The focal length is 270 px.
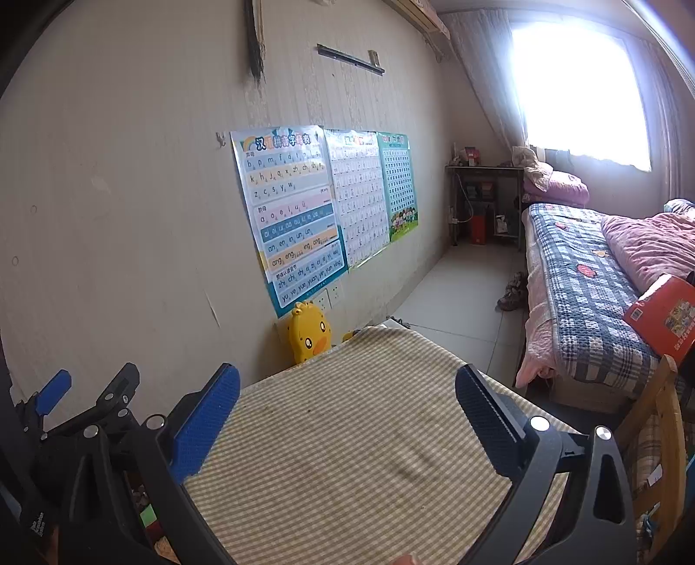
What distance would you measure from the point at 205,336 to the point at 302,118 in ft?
2.47

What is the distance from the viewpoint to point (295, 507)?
266mm

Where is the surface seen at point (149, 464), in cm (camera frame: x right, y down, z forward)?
(-5.4, 4.6, 4.6)

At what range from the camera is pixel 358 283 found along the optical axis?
118.4 centimetres

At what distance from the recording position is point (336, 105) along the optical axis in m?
0.88

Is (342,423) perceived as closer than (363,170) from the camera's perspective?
Yes

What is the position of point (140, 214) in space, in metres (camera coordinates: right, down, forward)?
(-0.461, -0.175, 0.441)

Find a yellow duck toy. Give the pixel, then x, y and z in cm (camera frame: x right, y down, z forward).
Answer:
(309, 333), at (-12.6, 12.7, 84.7)

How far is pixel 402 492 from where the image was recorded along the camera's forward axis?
0.27 meters

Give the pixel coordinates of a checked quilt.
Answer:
(586, 286)

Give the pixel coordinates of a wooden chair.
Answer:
[660, 443]

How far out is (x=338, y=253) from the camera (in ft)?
3.42

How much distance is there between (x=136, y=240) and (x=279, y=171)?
468 millimetres

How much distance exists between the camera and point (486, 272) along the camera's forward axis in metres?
1.74

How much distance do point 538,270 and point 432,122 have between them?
1.58 metres

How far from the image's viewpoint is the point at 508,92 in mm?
1535

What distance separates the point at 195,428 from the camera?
7.2cm

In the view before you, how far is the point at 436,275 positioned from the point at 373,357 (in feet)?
4.74

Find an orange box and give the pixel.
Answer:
[664,317]

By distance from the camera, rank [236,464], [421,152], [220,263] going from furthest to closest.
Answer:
[421,152] > [220,263] > [236,464]

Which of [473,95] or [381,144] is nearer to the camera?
[381,144]
